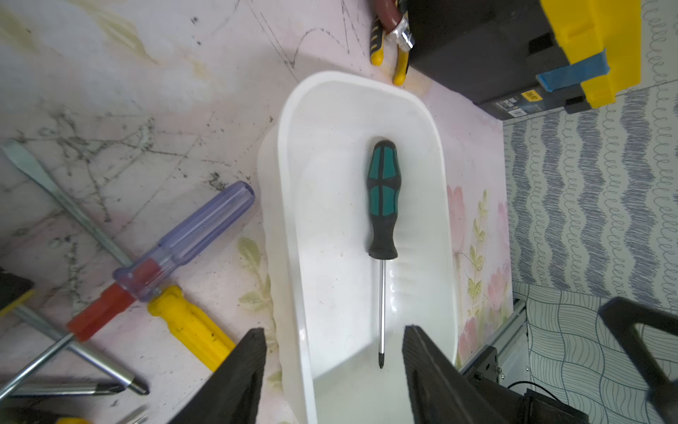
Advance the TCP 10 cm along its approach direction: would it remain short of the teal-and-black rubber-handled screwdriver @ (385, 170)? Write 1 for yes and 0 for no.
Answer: 1
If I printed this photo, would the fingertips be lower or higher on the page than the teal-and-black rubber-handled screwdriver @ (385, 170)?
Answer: lower
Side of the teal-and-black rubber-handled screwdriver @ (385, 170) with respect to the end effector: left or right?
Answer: right
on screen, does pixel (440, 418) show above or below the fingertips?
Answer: below
